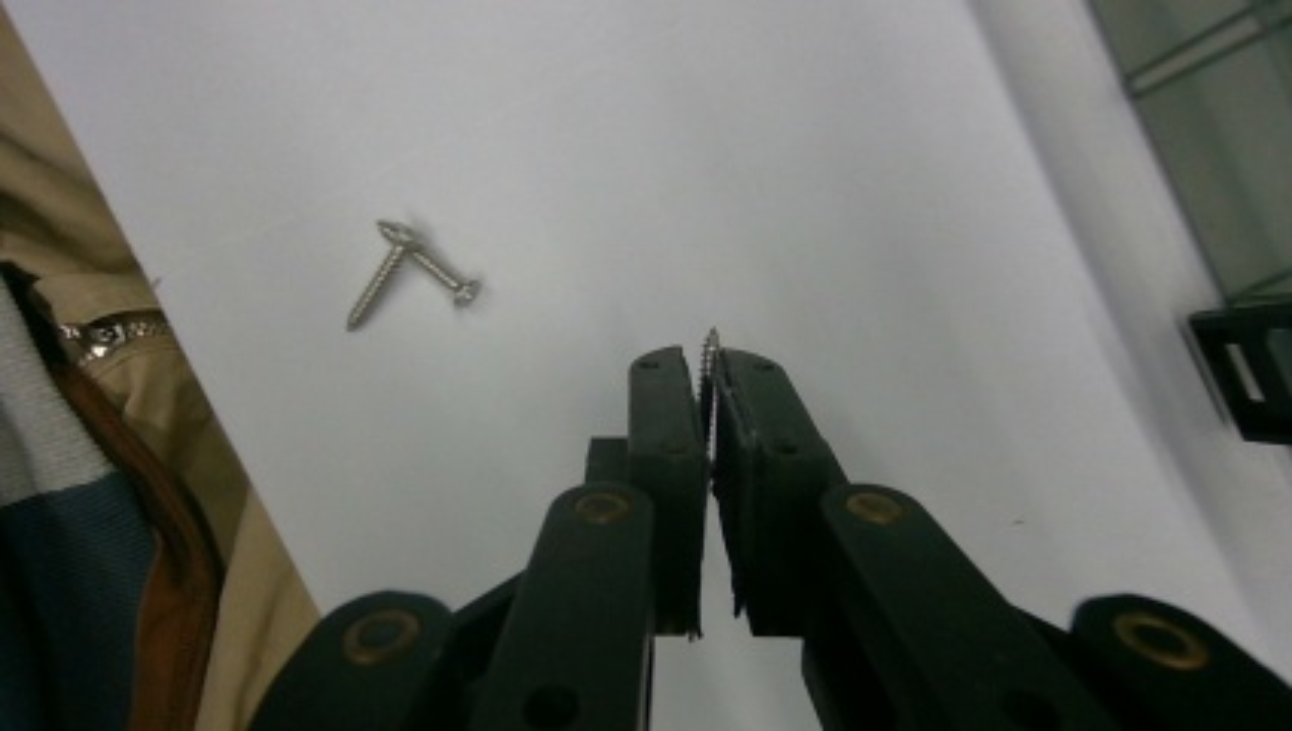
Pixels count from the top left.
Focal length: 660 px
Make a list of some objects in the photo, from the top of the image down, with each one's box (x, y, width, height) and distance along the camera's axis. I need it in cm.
- black plastic part: [1188, 302, 104, 143], 11.9 cm
- black plastic part: [625, 347, 82, 290], 9.5 cm
- black plastic part: [713, 350, 134, 287], 9.1 cm
- black plastic part: [469, 484, 186, 247], 6.4 cm
- black plastic part: [820, 487, 298, 241], 6.4 cm
- black plastic part: [250, 591, 210, 140], 6.4 cm
- black plastic part: [1070, 594, 222, 137], 6.4 cm

